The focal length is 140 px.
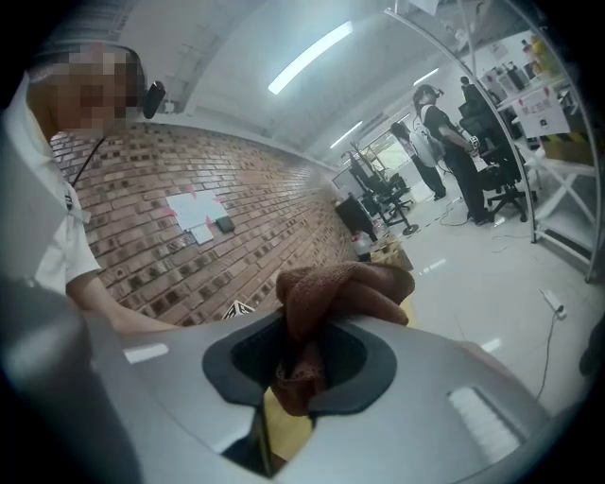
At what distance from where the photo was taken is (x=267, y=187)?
1.296 m

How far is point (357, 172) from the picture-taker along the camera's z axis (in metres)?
2.393

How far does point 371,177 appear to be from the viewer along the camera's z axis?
2.296 metres

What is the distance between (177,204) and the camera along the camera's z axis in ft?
1.895

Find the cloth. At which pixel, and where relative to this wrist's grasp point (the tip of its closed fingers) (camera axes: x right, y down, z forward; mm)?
(345, 287), offset (34, -21, -21)

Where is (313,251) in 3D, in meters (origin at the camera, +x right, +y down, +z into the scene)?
(0.096, 0.138, 1.290)

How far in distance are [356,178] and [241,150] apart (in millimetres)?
2174

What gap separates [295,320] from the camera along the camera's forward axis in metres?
0.082

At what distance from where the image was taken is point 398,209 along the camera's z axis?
6.786 feet

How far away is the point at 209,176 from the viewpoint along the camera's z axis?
0.824 m

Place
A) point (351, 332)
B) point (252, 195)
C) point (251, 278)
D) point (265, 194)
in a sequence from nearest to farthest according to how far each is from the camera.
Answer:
point (351, 332) → point (251, 278) → point (252, 195) → point (265, 194)

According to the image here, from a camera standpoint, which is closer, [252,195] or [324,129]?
[252,195]

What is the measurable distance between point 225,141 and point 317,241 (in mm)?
1377

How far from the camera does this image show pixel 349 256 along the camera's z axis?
74.13 inches

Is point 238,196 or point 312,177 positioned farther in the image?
point 312,177

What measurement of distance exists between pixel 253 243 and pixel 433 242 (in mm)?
2011

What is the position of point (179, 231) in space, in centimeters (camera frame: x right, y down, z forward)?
(-56.7, -2.6, 53.7)

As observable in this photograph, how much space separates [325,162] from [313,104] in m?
2.635
